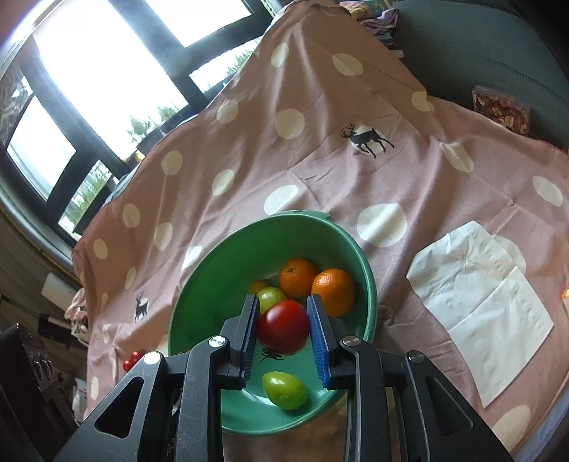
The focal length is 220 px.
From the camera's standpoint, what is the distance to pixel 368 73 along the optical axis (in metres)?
0.326

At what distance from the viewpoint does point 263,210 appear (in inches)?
14.74

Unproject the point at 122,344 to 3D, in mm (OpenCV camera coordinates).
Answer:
(-331, 205, 324)

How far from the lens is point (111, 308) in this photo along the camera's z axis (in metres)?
0.497

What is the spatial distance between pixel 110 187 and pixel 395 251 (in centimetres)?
146.0

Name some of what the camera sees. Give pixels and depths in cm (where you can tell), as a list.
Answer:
- packet [500,108]
- bowl [210,284]: 24.9 cm

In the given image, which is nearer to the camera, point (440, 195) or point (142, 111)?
point (440, 195)

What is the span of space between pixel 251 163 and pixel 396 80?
1.247 ft

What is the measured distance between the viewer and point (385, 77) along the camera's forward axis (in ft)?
1.071

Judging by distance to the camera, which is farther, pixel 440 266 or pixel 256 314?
pixel 440 266

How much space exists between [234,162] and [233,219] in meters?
0.157

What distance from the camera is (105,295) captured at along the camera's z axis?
56.2cm

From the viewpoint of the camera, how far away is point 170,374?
0.063 metres

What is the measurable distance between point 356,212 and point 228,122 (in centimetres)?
39.7

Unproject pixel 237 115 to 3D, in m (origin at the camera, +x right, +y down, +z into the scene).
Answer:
(-0.113, -0.312, 0.459)

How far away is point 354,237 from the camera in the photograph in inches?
10.03

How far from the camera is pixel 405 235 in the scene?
0.216m

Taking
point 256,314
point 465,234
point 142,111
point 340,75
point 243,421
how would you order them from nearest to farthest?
point 256,314
point 243,421
point 465,234
point 340,75
point 142,111
